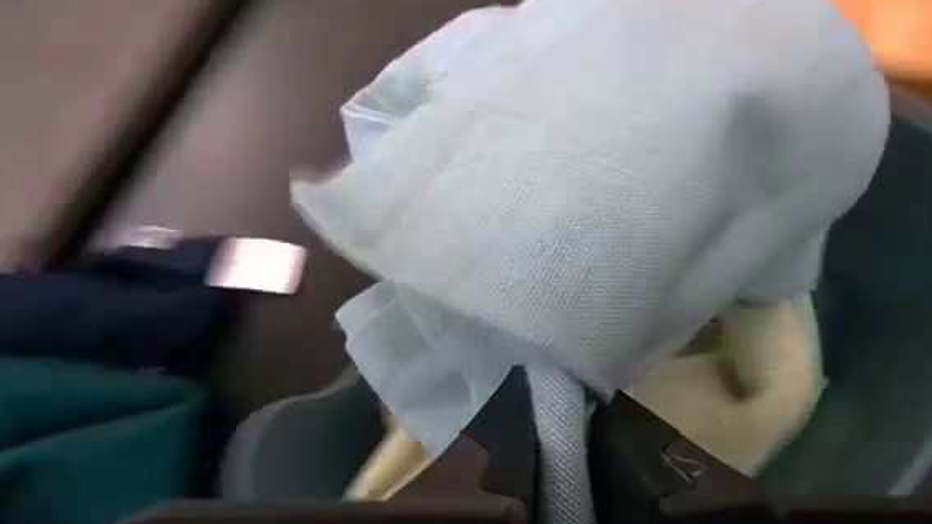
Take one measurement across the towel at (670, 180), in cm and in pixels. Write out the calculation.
Actual size ≈ 13.2 cm
Edges: (403, 425), (843, 22)
Size in the image = √((843 - 403)² + (425 - 22)²) = 597 px
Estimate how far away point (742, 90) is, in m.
0.101
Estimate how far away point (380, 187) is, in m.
0.120
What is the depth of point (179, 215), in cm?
38.3
